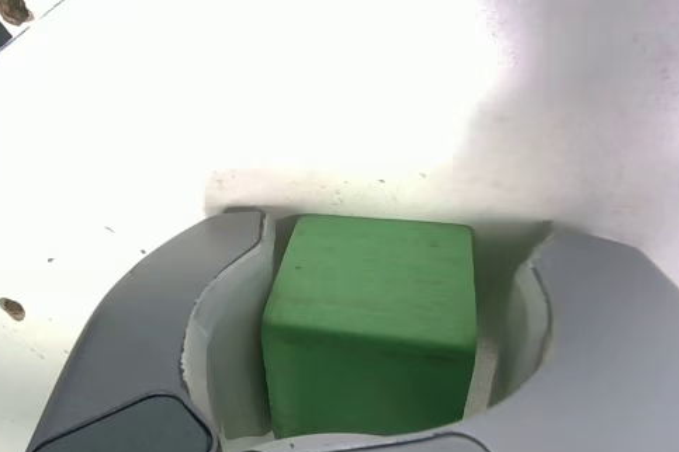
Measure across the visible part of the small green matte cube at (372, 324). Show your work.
Real span ~ 4.0 cm
Edges: (261, 327), (475, 322)
Span in pixels = sqrt((475 - 261)**2 + (327 - 322)**2) = 214 px
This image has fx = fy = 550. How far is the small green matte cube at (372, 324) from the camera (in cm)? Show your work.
Distance from the camera = focal length * real span / span in pixels = 550 * 4.0 / 214 = 10.3 cm
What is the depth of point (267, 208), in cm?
13.6
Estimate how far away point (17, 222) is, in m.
0.161
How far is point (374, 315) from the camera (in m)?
0.104
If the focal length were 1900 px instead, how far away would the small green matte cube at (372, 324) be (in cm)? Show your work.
Distance from the camera = focal length * real span / span in pixels = 1900 * 4.0 / 214 = 35.5 cm
